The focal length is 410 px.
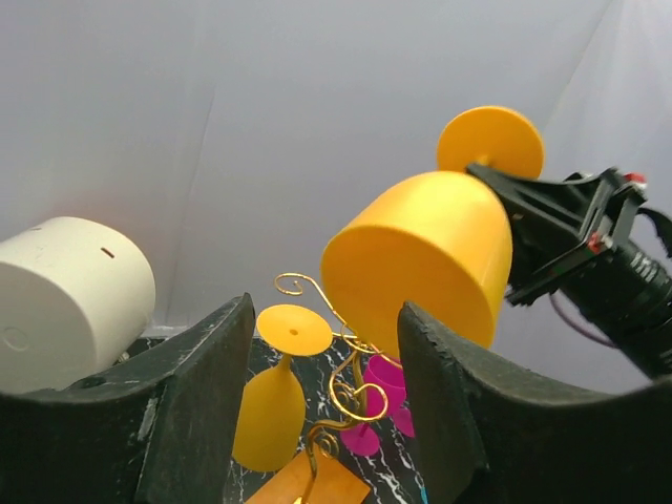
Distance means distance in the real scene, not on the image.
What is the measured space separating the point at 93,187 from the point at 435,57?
27.10 inches

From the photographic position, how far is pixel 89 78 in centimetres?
62.2

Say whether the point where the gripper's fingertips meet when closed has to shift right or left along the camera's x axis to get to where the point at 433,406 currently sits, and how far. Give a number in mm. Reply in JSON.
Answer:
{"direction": "right", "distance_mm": 26}

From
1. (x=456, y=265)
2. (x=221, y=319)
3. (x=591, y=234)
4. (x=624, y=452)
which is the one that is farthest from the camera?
(x=591, y=234)

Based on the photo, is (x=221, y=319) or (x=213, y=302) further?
(x=213, y=302)

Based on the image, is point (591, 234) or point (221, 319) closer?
point (221, 319)

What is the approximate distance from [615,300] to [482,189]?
0.13m

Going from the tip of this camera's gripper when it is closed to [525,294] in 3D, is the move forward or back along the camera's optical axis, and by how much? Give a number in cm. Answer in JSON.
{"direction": "forward", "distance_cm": 12.6}

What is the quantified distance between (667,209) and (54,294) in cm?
98.6

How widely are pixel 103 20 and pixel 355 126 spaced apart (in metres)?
0.46

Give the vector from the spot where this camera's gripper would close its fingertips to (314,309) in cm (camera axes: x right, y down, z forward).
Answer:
(-3.2, 11.3, 85.4)

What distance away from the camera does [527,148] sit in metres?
0.27

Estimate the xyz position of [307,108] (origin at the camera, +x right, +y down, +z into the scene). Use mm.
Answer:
(-40, -277, 777)

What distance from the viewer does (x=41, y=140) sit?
0.63 meters

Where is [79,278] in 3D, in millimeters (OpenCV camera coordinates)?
(-330, 32, 540)

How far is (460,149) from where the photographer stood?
29.2 centimetres

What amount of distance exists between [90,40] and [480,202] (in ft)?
2.15

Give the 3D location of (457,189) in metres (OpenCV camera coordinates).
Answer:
(0.062, -0.032, 0.198)

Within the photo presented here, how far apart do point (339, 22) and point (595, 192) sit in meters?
0.60

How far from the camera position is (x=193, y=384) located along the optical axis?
0.09m

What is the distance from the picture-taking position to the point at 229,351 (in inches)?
4.57

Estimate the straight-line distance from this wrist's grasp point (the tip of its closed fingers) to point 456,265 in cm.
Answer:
5.3

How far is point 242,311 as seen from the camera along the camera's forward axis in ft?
0.43

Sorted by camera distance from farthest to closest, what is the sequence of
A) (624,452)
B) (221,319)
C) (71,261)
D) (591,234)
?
(71,261)
(591,234)
(221,319)
(624,452)

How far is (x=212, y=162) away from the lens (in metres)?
0.76

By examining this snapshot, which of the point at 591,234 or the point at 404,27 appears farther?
the point at 404,27

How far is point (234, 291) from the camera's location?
88.7 centimetres
